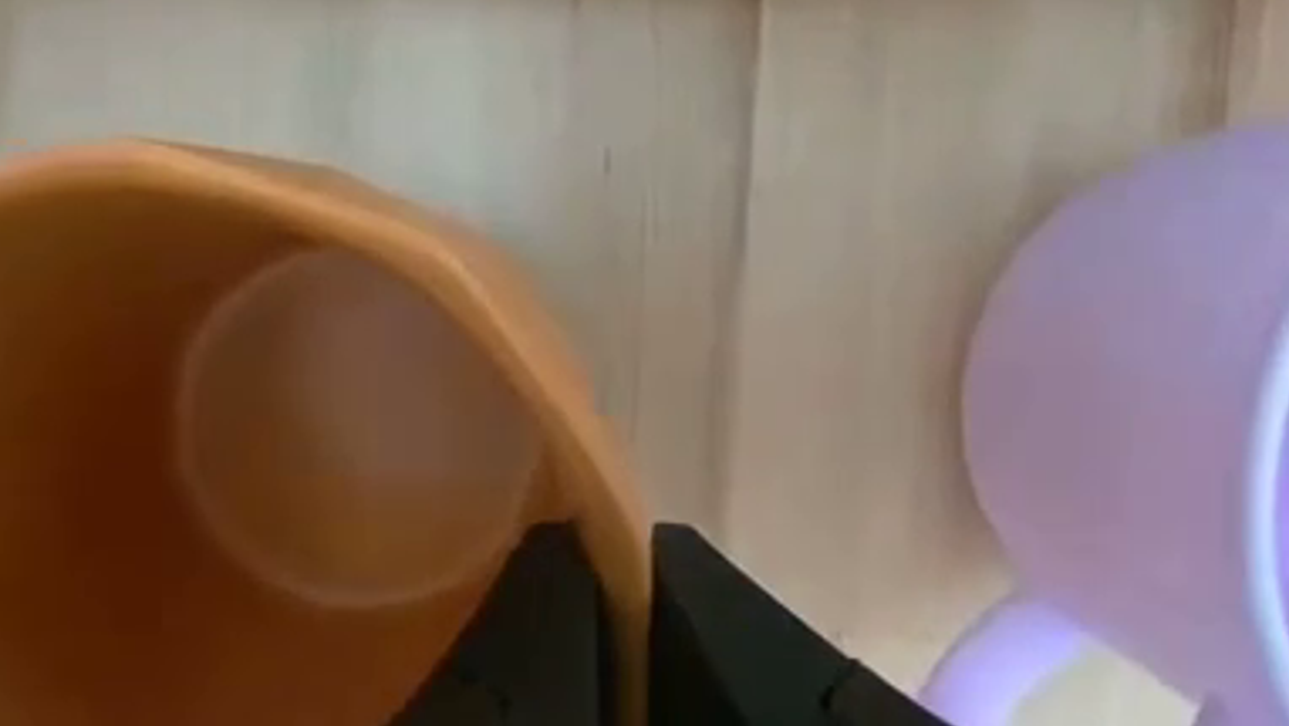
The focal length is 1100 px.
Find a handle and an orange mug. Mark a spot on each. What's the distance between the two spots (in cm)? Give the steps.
Handle: at (1024, 643), depth ≈ 18.5 cm
Orange mug: at (197, 420), depth ≈ 16.6 cm
Difference across the image ≈ 13.9 cm
Depth difference = 18.5 − 16.6 = 1.9 cm
Distance = √(difference across the image² + depth difference²) = √(13.9² + 1.9²) = 14.0 cm
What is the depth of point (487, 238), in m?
0.184
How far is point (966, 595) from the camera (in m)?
0.188
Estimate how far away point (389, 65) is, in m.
0.185
